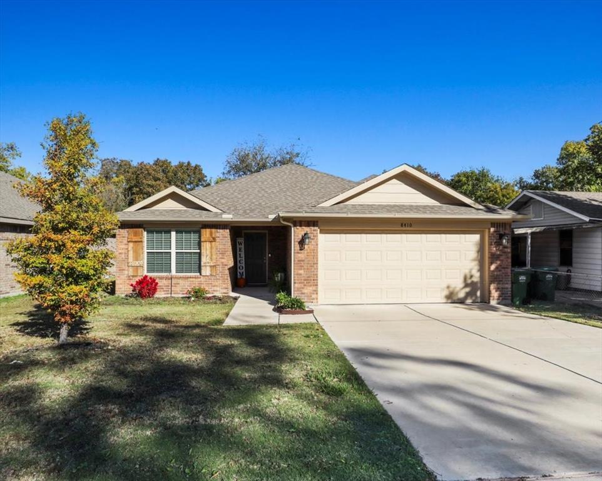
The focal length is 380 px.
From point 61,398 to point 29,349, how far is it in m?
2.77

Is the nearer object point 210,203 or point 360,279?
point 360,279

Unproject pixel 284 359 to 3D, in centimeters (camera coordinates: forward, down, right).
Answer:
(590, 182, -26)

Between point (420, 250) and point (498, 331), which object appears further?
point (420, 250)

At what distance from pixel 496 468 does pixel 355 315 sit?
6.43 m

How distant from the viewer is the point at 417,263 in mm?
11281

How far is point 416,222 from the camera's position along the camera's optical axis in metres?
11.1

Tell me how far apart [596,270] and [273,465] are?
15640 mm

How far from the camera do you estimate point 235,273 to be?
15352 millimetres

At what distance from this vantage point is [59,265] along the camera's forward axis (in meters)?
6.30

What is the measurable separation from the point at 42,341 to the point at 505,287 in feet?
38.1

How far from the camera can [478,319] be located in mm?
9086

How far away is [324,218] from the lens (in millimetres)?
10703

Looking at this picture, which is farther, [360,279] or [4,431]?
[360,279]

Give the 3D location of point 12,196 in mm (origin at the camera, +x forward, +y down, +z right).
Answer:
(15297, -1735, -11494)

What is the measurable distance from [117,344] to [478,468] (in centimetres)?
591

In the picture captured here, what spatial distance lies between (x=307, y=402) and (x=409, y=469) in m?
1.47

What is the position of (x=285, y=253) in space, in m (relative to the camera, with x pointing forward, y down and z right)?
(14.91, 0.52, -0.62)

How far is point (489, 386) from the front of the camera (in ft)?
15.9

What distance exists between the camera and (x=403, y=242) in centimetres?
1122

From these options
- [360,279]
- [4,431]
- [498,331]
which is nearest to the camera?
[4,431]

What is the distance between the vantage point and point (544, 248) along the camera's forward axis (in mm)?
17219

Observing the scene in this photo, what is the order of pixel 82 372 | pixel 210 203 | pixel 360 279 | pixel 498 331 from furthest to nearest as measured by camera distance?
pixel 210 203
pixel 360 279
pixel 498 331
pixel 82 372
